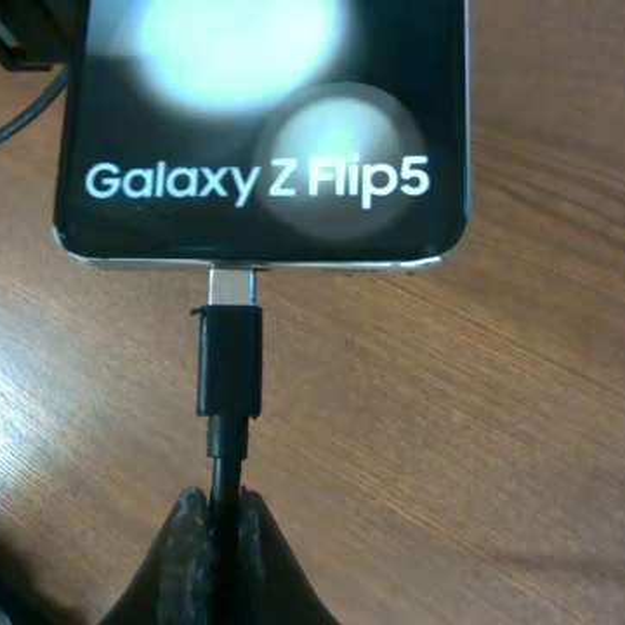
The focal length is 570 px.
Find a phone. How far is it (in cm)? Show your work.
Pixel: (266, 141)
Endpoints: (65, 134), (467, 134)
Size in pixels = 467 - 65 = 402 px
True size ≈ 6.1 cm
Depth = focal length * true size / size in pixels = 570 * 6.1 / 402 = 8.6 cm
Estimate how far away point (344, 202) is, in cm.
8.3
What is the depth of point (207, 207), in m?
0.085
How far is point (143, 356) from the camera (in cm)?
34.0
